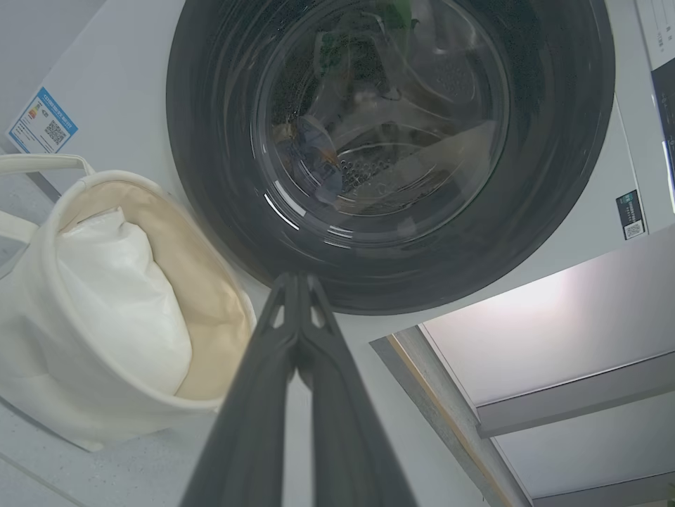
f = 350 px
Guess how far the spot at pixel (195, 432) is from the lens.
Options: 579 millimetres | 392 millimetres | 266 millimetres | 854 millimetres
579 millimetres
Guess how far the spot at pixel (455, 438) is from the lens.
Options: 4639 millimetres | 1692 millimetres | 1022 millimetres | 2802 millimetres
1692 millimetres
Guess how far the spot at pixel (545, 124) is from the lens.
Options: 1716 millimetres | 809 millimetres | 3639 millimetres | 381 millimetres
381 millimetres
Guess how far the spot at pixel (181, 365) is from the lens.
Options: 913 millimetres | 1702 millimetres | 489 millimetres
489 millimetres
